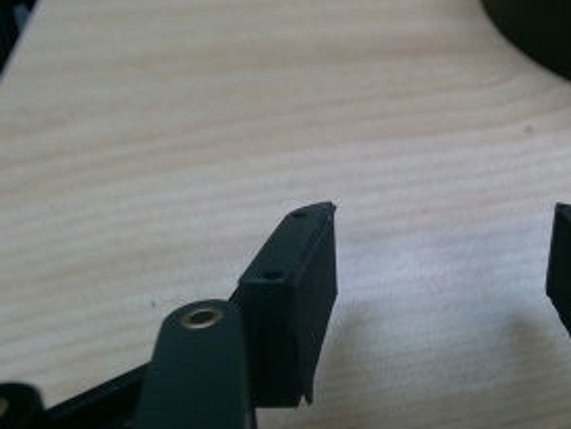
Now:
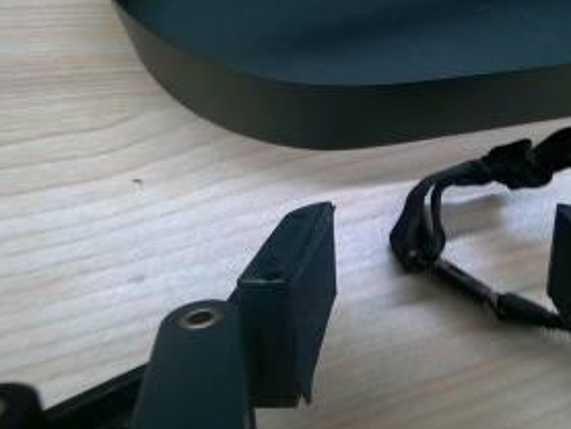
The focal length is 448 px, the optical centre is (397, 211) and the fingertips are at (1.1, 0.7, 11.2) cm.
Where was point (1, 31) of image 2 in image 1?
[385, 13]
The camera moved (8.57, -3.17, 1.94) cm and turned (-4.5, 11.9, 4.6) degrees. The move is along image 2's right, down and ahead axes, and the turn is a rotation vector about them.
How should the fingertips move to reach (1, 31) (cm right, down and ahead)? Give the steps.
In image 1: (385, 13)
Lens distortion: small
With the camera's turn undone = (385, 13) rotated by (4.5, -11.9, -4.6) degrees = (269, -32)
Parallax in x = 269 - 1 = 268 px
Pixels from centre = 269 - 397 = -128 px
Depth = (focal length · move right - pixels from centre · move ahead) / parallax = (448 · 8.57 - (-128) · 1.94) / 268 = (3839.36 - (-248.32)) / 268 = 4087.68 / 268 = 15.3 cm
Right of the camera ≈ -13.7 cm
Down from the camera ≈ -6.2 cm
Offset = (right, down, depth) - fingertips = (-13.7, -6.2, 15.3) - (1.1, 0.7, 11.2) = (-14.8, -6.9, 4.1) cm
Would closing now pinch that exact spot? no
